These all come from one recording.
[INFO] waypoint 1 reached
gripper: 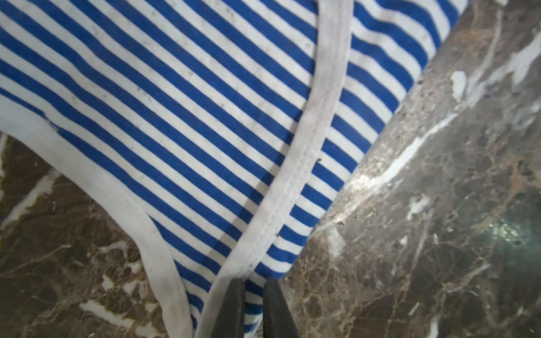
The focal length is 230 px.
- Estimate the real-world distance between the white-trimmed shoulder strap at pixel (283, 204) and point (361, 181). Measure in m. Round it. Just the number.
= 0.04
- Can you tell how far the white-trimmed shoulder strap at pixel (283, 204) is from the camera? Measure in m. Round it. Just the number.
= 0.10
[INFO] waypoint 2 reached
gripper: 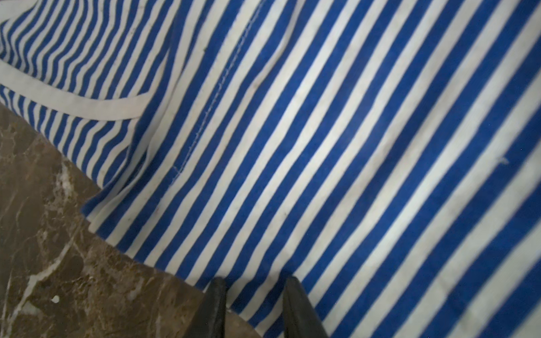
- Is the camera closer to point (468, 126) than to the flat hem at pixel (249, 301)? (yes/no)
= Yes.
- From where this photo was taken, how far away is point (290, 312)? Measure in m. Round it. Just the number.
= 0.08
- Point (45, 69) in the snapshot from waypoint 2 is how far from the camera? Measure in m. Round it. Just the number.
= 0.13
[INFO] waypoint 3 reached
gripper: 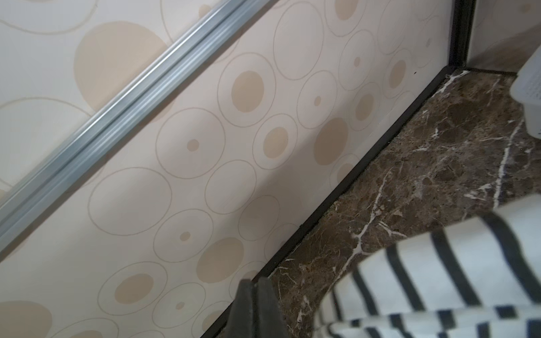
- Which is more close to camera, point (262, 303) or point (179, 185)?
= point (262, 303)
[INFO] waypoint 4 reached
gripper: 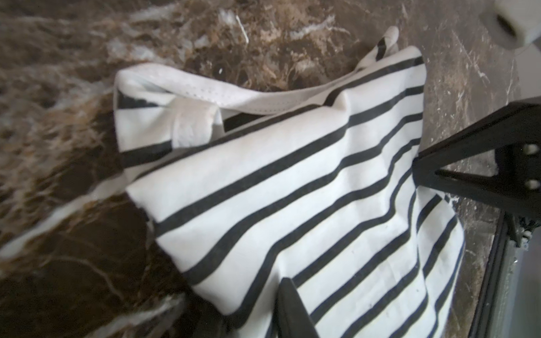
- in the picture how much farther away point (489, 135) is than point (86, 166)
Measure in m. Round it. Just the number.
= 0.09
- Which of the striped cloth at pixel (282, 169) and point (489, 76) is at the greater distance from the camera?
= point (489, 76)
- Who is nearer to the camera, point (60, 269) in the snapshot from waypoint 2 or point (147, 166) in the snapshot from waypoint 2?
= point (147, 166) in the snapshot from waypoint 2
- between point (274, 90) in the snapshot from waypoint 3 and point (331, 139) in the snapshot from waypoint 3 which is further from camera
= point (331, 139) in the snapshot from waypoint 3
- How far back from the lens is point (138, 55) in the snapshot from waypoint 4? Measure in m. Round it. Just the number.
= 0.08
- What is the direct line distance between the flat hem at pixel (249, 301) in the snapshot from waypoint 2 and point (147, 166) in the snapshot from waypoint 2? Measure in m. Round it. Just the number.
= 0.08
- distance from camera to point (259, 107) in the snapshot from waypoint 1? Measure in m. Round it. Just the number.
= 0.09
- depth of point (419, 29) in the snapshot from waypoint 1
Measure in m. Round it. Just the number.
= 0.09
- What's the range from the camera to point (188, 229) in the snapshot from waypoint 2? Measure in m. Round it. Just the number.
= 0.11
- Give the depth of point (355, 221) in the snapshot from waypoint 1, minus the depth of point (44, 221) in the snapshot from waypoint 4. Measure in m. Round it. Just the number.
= 0.05
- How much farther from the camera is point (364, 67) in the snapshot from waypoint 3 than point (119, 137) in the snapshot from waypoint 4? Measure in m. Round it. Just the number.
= 0.40
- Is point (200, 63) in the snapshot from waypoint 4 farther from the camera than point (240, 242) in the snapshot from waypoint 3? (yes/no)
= No.
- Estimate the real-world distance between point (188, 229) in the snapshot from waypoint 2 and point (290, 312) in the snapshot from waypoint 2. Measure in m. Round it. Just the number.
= 0.06
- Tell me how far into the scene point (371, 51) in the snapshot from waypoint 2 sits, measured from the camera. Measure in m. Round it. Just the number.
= 0.09
